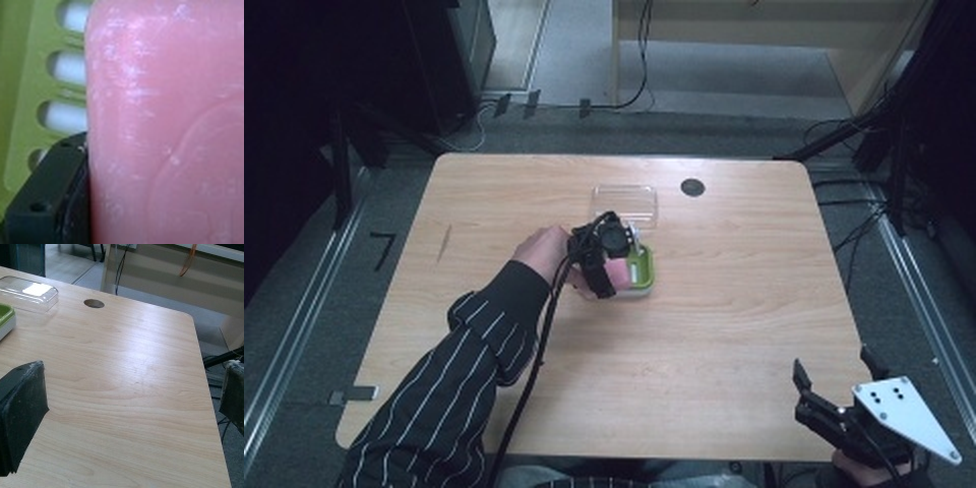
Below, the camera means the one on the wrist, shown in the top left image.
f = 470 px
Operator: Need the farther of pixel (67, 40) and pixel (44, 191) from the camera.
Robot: That would be pixel (67, 40).
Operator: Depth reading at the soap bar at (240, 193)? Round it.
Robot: Maybe 0.07 meters.
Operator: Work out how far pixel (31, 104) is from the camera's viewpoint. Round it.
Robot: It's 0.17 meters away.
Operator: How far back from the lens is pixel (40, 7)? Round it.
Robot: Close to 0.16 meters.
